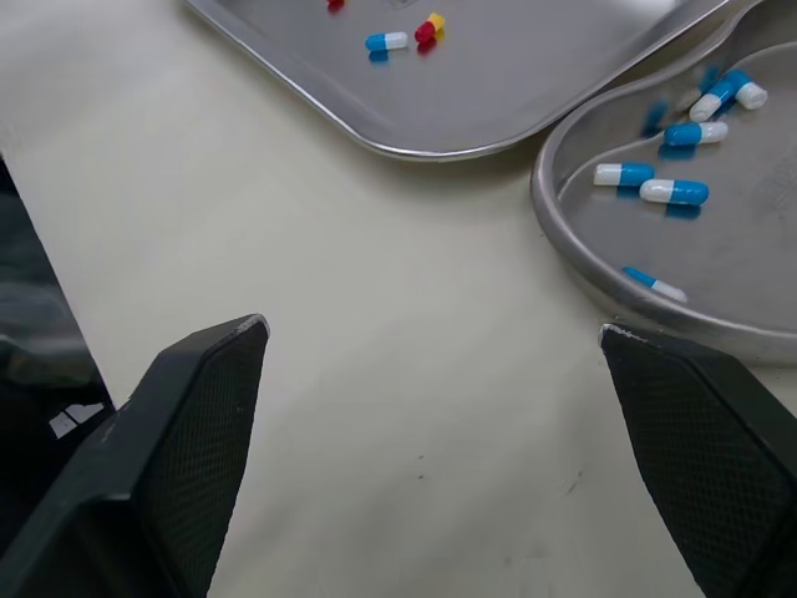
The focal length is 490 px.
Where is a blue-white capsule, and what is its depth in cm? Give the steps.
Position in the image: (660, 192)
Edges: (641, 189), (707, 195)
Size in pixels = √((707 − 641)² + (195 − 189)²) = 66 px
Real size ≈ 2.0 cm
Depth = focal length × real size / size in pixels = 490 × 2.0 / 66 = 14.8 cm
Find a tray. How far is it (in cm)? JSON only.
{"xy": [729, 254], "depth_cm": 15.1}
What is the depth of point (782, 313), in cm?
13.7
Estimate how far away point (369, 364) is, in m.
0.15
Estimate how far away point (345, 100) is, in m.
0.23
